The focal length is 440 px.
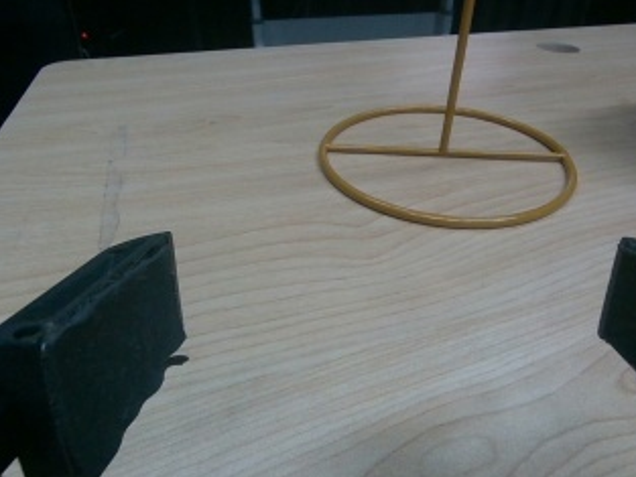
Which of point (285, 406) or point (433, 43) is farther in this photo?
point (433, 43)

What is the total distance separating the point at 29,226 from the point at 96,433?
0.194m

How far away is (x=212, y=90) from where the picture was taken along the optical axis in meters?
0.382

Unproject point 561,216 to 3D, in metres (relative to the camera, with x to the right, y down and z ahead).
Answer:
(0.128, -0.012, 0.222)

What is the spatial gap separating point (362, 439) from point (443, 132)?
0.643ft

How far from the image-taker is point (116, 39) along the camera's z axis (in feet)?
5.769

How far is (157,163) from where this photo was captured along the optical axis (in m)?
0.275

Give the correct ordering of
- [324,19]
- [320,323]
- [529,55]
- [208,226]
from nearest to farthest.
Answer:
1. [320,323]
2. [208,226]
3. [529,55]
4. [324,19]

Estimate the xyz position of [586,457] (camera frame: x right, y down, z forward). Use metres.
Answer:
(0.078, 0.064, 0.123)

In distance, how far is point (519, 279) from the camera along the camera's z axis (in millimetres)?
184

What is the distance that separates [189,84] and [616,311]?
1.267ft

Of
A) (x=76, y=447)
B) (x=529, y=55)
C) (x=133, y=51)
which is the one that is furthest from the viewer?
(x=133, y=51)

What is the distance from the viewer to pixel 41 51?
1222 millimetres

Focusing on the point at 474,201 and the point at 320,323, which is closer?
the point at 320,323

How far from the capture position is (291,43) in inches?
65.45

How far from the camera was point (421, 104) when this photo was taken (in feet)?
1.157

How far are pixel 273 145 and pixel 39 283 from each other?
0.520ft

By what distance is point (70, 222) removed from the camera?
0.738 feet

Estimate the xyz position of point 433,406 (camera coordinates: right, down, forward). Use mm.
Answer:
(37, 54, 137)

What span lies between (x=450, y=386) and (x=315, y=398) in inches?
1.75

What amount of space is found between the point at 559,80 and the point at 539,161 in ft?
0.622

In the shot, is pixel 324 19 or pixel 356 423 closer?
pixel 356 423

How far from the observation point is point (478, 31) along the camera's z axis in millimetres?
2194
